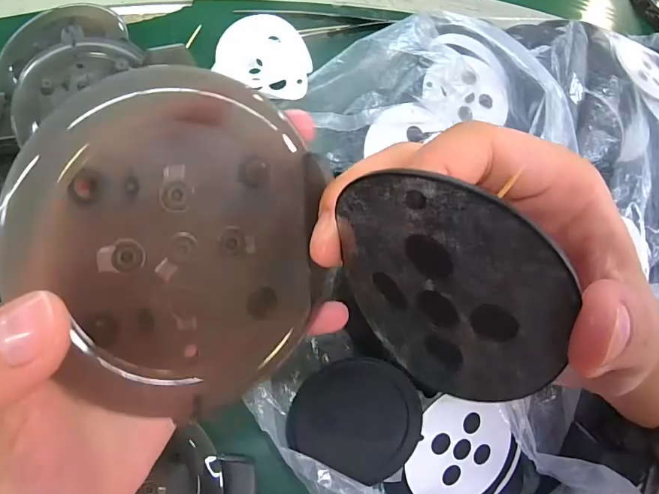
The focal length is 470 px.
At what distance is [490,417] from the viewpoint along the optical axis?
21.6 centimetres

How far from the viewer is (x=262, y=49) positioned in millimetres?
273

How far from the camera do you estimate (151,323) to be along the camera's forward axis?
109 millimetres

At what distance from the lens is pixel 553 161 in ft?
0.381

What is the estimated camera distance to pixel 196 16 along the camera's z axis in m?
0.279

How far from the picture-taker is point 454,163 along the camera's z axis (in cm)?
10.7

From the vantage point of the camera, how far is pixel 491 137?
11.2 cm

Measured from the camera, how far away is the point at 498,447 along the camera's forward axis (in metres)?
0.214

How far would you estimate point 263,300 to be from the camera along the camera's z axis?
12.7cm
